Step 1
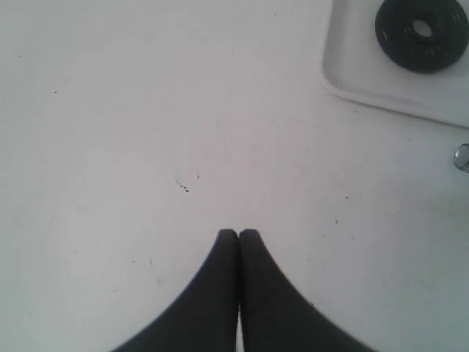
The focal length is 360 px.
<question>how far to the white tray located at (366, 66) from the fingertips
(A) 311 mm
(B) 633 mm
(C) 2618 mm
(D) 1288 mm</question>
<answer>(A) 311 mm</answer>
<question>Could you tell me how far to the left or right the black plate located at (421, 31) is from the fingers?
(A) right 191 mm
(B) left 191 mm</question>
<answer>(A) right 191 mm</answer>
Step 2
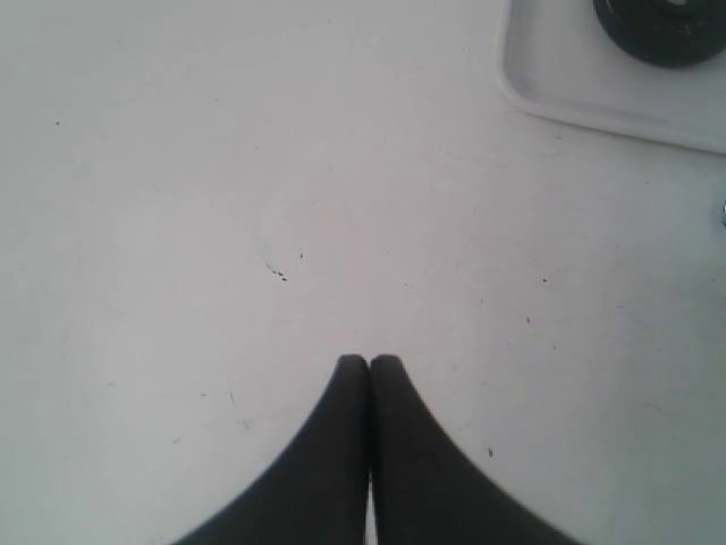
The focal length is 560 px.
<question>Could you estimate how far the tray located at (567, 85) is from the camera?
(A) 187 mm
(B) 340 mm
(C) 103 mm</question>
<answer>(B) 340 mm</answer>
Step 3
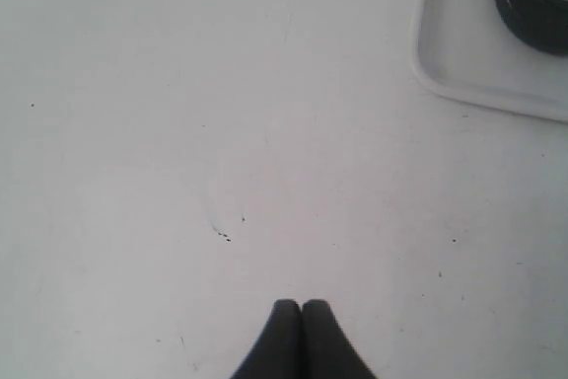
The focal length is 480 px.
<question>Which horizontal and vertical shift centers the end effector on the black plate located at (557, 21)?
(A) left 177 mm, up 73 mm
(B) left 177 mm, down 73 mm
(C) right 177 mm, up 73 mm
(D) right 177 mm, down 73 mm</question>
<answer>(C) right 177 mm, up 73 mm</answer>
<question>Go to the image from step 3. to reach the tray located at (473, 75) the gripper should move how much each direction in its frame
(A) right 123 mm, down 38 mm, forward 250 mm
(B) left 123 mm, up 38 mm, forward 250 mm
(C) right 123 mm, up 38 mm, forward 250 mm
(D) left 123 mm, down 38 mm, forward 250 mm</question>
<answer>(C) right 123 mm, up 38 mm, forward 250 mm</answer>
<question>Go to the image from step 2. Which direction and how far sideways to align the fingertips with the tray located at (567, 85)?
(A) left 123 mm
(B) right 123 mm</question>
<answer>(B) right 123 mm</answer>
